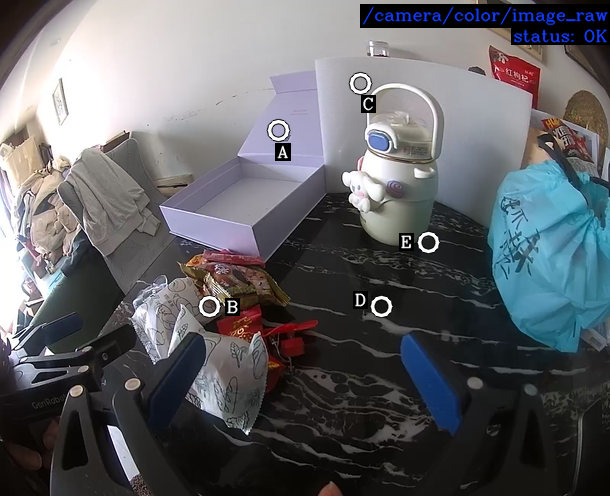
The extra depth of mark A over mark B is 0.232 metres.
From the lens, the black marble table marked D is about 0.231 metres away.
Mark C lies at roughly 0.272 metres from the camera.
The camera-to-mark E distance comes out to 0.291 metres.
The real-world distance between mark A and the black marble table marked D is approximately 0.416 metres.
